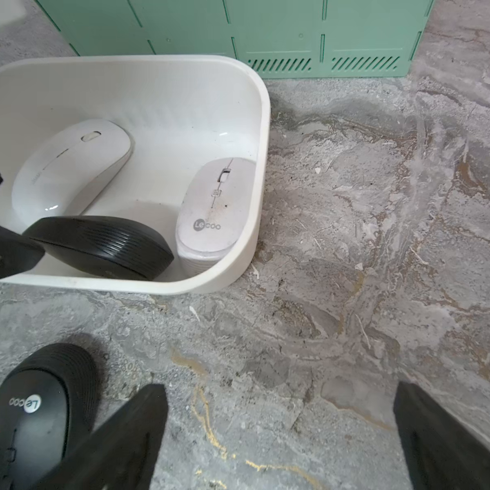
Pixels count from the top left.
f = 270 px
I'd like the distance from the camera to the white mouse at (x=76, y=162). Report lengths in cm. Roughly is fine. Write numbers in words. twenty-three centimetres
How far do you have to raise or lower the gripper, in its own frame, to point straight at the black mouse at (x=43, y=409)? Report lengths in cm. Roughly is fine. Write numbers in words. down: eight centimetres
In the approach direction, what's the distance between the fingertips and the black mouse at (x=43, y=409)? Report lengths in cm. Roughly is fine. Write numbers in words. five centimetres
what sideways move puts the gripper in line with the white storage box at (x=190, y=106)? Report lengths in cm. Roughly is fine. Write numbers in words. left: eight centimetres
